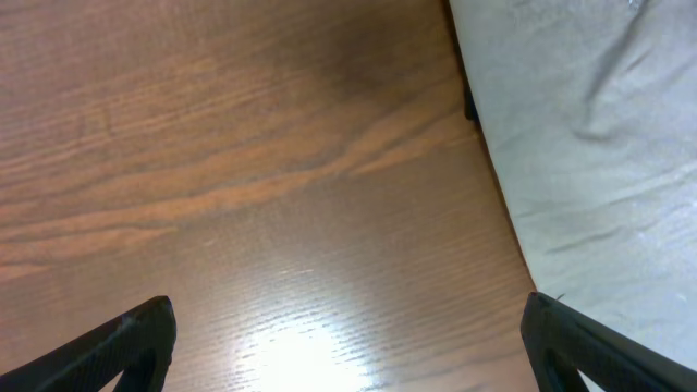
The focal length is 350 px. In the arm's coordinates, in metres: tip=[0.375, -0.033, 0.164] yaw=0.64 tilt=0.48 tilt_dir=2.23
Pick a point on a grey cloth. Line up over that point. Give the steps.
Grey cloth: pixel (582, 64)
Spot straight below the gripper: (348, 252)
Error right in the picture ≈ 0.152 m
Error up in the picture ≈ 0.127 m
Picture right, in the arm's axes = (cos(yaw), sin(yaw)) = (cos(0.64), sin(0.64)) = (0.802, 0.597)
Picture up, in the arm's axes = (-sin(yaw), cos(yaw)) = (-0.597, 0.802)
Move = error right · picture right + error up · picture up = 0.152 · (0.802, 0.597) + 0.127 · (-0.597, 0.802) = (0.046, 0.193) m
Target = tip + move = (0.375, -0.033) + (0.046, 0.193) = (0.421, 0.160) m
Distance to move = √(0.046² + 0.193²) = 0.198 m
Lined up before moving (within 0.02 m)? 0.198 ≥ 0.02, so no
